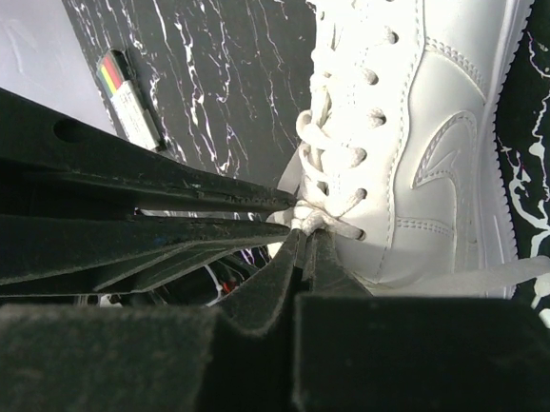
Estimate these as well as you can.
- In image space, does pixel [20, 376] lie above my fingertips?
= no
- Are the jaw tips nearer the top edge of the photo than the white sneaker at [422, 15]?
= no
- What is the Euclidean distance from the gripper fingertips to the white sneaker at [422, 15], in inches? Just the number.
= 3.3
